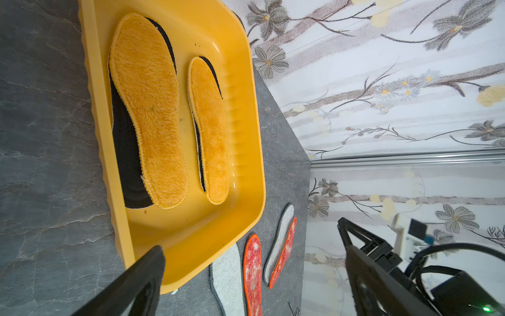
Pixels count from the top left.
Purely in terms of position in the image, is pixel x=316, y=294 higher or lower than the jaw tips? Pixel x=316, y=294 is lower in the image.
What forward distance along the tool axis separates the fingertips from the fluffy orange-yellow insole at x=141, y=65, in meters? I'd say 0.172 m.
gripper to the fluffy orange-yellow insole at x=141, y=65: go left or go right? For the fluffy orange-yellow insole at x=141, y=65, it's left.
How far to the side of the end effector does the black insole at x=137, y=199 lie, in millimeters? Looks like 143 mm to the left.
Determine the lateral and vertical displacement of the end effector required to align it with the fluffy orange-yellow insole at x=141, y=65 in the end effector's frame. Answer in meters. Move 0.139 m to the left and 0.084 m up.
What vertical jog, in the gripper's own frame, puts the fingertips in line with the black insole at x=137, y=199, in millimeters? The up/down offset of the black insole at x=137, y=199 from the tool axis, in gripper coordinates, is 50 mm down.
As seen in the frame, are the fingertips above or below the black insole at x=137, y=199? The fingertips appear below the black insole at x=137, y=199 in the frame.
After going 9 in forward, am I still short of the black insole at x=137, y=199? No.
